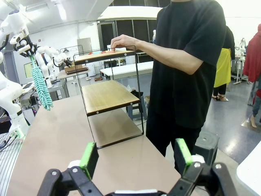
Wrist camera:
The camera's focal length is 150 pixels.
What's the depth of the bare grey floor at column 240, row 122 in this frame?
I'd say 1732 mm.
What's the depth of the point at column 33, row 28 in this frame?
I'd say 4370 mm.
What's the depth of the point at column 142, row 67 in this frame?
I'd say 2209 mm.
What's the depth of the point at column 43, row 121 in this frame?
I'd say 819 mm.
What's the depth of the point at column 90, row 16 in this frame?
I'd say 4912 mm.
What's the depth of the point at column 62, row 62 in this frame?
I'd say 2342 mm.
